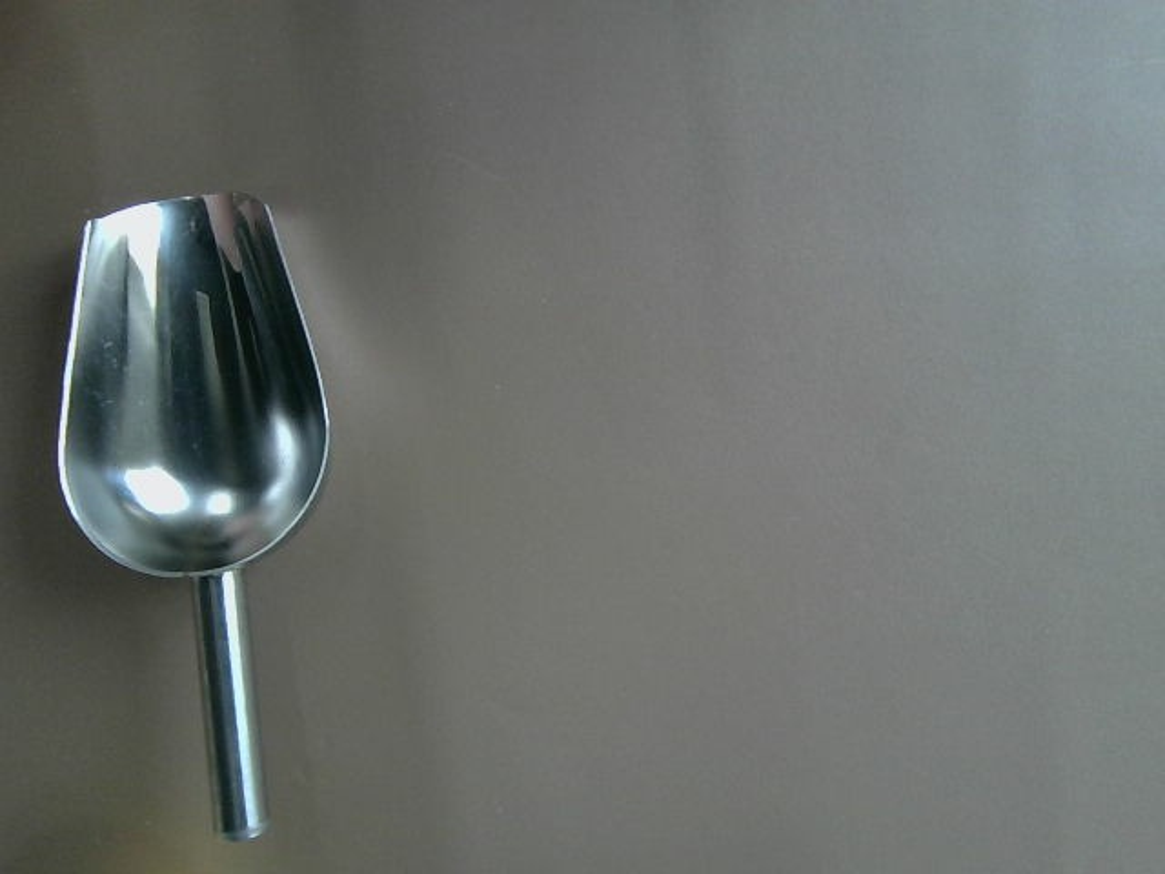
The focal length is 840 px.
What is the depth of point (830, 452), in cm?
35.0
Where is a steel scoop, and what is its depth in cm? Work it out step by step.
Pixel: (193, 399)
Opposite edges: (73, 518), (303, 518)
Size in the image = 303 − 73 = 230 px
Actual size ≈ 8.0 cm
Depth = focal length × actual size ÷ size in the image = 840 × 8.0 ÷ 230 = 29.2 cm
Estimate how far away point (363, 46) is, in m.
0.332
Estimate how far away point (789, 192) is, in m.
0.342
